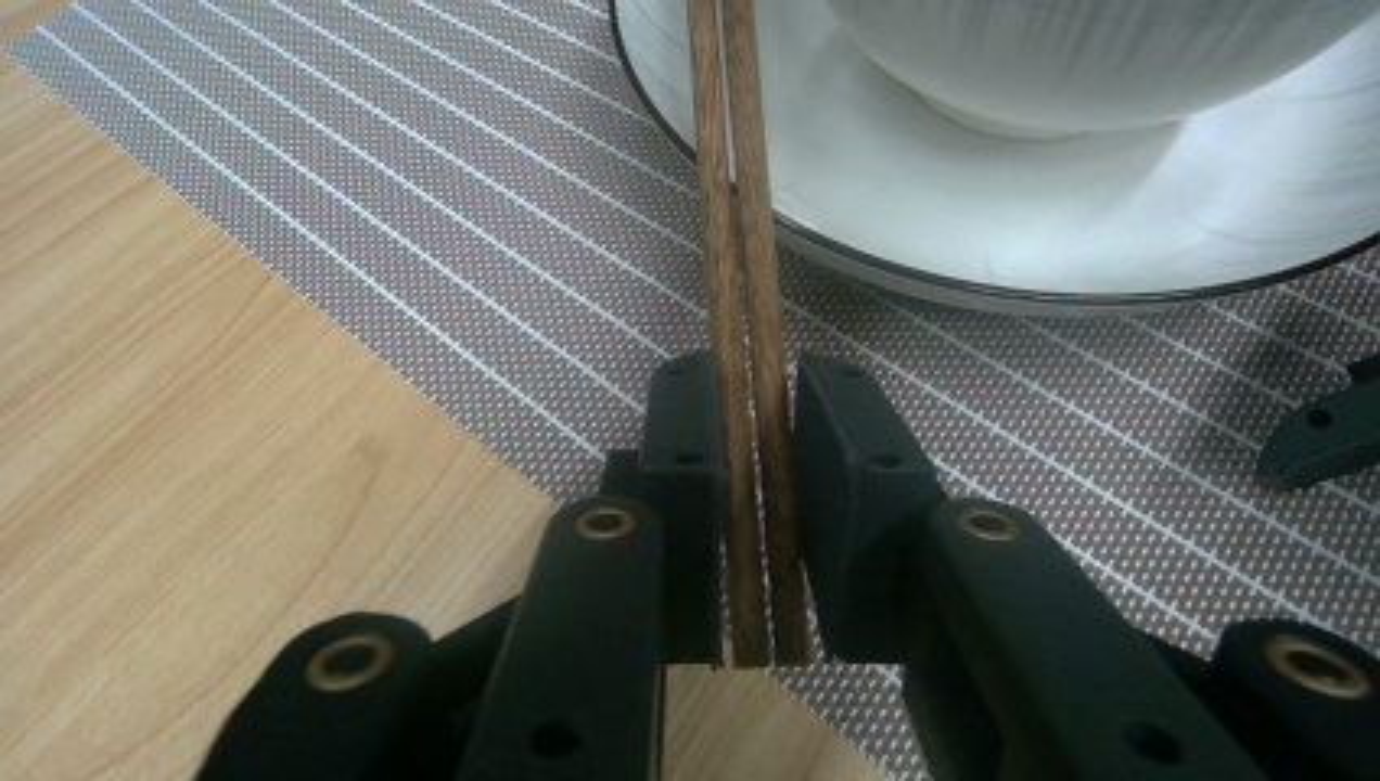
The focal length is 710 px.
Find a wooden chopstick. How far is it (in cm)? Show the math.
Location: (740, 265)
Endpoints: (710, 334), (781, 328)
Apparent span = sqrt((781 - 710)**2 + (334 - 328)**2) = 71 px
True span ~ 1.0 cm
Depth = focal length * true span / apparent span = 710 * 1.0 / 71 = 10.0 cm
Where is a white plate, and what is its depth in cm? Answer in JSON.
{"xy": [1189, 209], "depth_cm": 14.5}
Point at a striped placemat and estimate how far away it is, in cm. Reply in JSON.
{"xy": [418, 144], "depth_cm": 18.4}
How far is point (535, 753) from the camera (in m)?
0.048
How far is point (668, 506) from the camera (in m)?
0.076
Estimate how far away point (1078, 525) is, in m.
0.128
